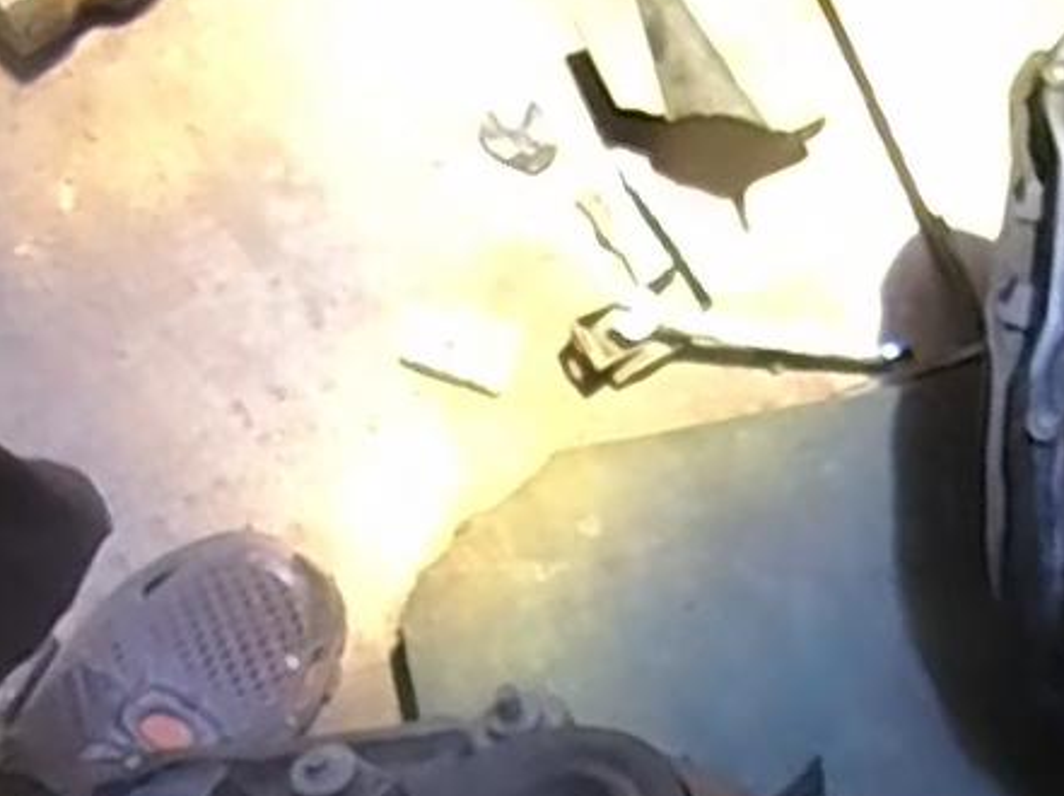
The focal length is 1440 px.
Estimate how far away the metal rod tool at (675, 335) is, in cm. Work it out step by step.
Edges: (561, 361), (905, 346)
Real size parallel to the image plane ≈ 17.2 cm
Apparent size = sqrt((905 - 561)^2 + (361 - 346)^2) = 344 px
Distance from the camera = focal length * real size / apparent size = 1440 * 17.2 / 344 = 72.0 cm
